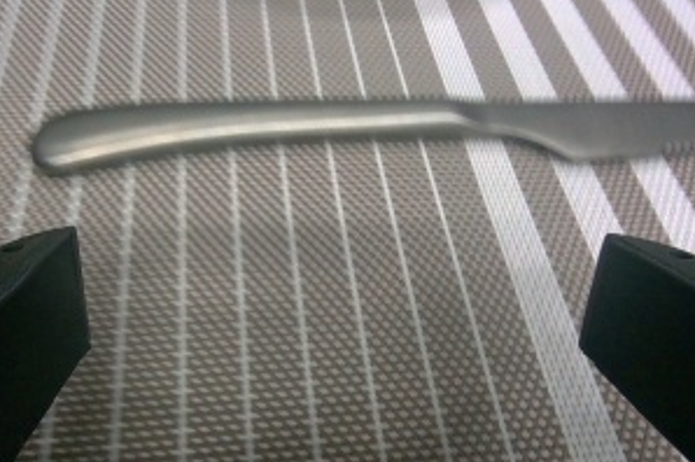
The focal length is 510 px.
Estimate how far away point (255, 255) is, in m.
0.118
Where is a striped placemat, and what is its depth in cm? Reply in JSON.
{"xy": [339, 283], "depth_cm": 11.6}
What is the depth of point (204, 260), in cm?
11.7
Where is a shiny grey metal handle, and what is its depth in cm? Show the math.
Location: (92, 138)
Endpoints: (32, 146), (450, 102)
Size in pixels = √((450 − 32)² + (146 − 102)²) = 420 px
True size ≈ 11.5 cm
Depth = focal length × true size / size in pixels = 510 × 11.5 / 420 = 14.0 cm
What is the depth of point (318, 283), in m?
0.115
